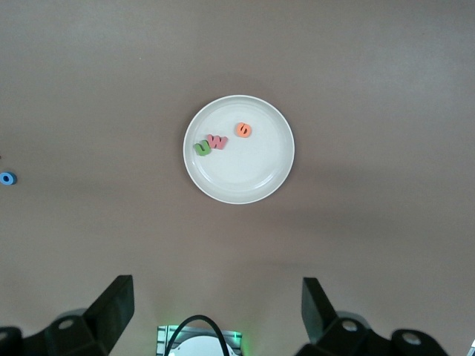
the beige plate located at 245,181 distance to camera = 55.1 cm.
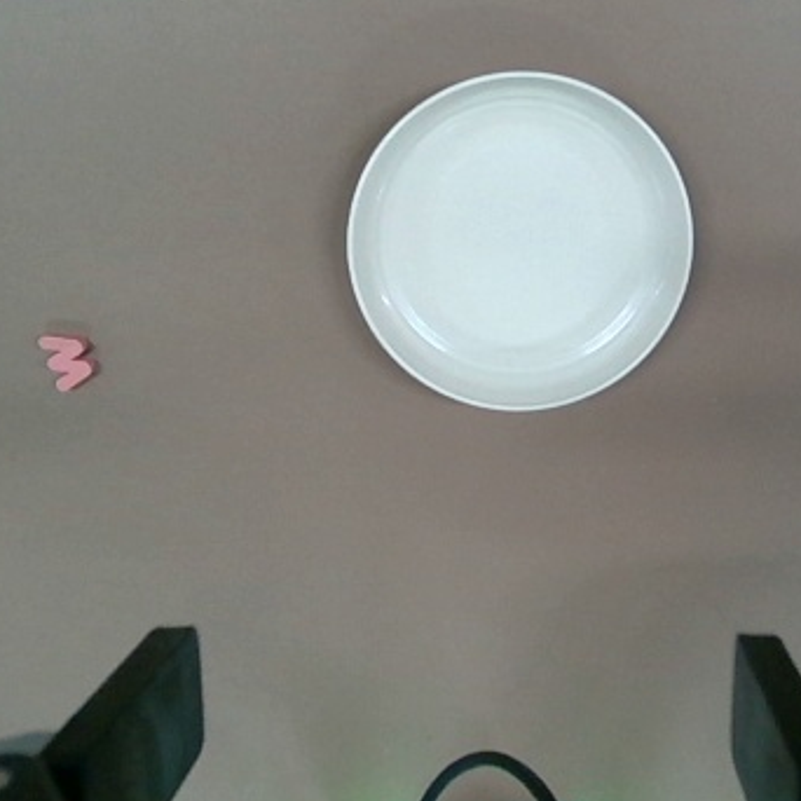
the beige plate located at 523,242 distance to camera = 54.0 cm.
